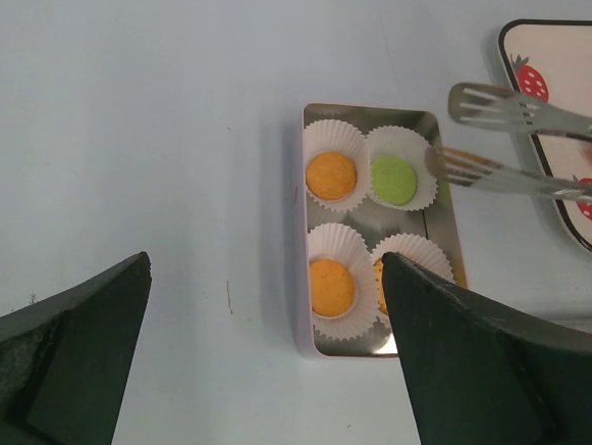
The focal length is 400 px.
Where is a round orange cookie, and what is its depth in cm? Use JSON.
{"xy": [332, 283], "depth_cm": 30.3}
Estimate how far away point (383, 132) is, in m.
0.334
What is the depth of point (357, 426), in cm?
27.9
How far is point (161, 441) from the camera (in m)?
0.261
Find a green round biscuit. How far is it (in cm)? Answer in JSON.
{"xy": [393, 176], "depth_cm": 33.8}
